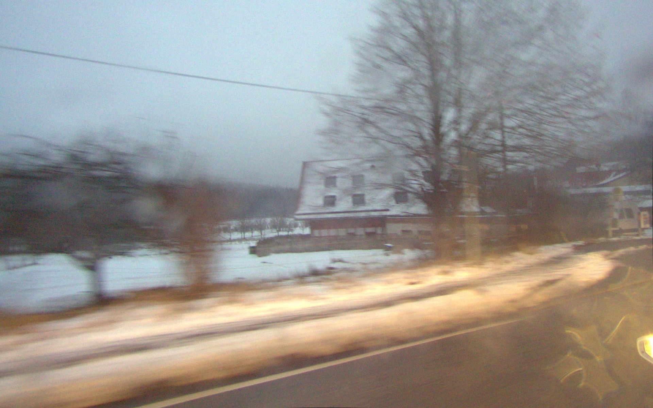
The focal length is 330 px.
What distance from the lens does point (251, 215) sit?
6.76 m

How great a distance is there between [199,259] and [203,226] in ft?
2.03

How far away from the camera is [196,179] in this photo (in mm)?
6084

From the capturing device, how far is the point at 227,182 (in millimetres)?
7047

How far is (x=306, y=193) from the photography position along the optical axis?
4124 cm

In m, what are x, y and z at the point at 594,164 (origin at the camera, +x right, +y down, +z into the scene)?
(8.49, -1.28, 10.70)

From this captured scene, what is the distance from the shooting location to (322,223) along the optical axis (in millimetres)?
39536

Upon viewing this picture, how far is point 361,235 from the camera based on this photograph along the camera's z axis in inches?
1294

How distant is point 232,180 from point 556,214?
724 inches

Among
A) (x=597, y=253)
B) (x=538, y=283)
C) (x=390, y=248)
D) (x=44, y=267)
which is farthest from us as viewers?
(x=390, y=248)

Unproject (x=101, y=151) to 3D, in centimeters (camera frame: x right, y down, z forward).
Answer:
(-768, -177, 1130)

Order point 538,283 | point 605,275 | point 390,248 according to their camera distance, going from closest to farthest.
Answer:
point 538,283 → point 605,275 → point 390,248

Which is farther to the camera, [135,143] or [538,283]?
[135,143]

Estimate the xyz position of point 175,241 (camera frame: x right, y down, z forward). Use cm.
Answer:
(-308, 67, 672)

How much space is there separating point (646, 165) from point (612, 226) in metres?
11.1

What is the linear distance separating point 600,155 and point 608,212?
15.8 m

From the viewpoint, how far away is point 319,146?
482 inches

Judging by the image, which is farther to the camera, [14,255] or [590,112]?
[590,112]

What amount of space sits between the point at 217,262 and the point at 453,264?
20.0ft

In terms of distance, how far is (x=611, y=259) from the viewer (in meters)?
11.8

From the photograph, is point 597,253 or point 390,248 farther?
point 390,248

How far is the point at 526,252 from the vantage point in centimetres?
1196

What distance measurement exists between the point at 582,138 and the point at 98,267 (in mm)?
16120
